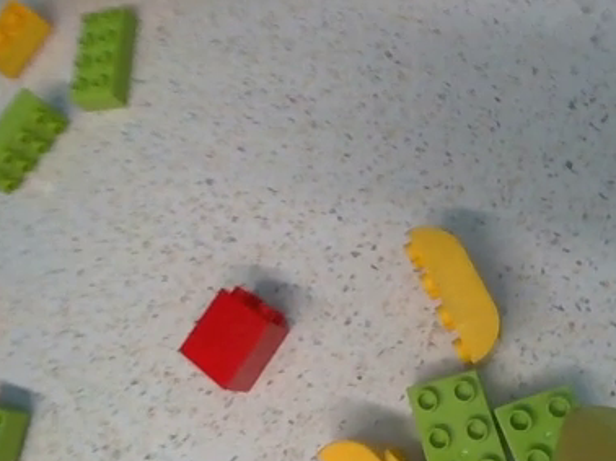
After turning the printed photo 360 degrees, which side of the light green lego located at (28, 126) is the red lego located at (238, 333) on, right or left? -> right
Ignoring the half of the frame that the light green lego located at (28, 126) is missing from, which half remains to look at, right or left? -> left
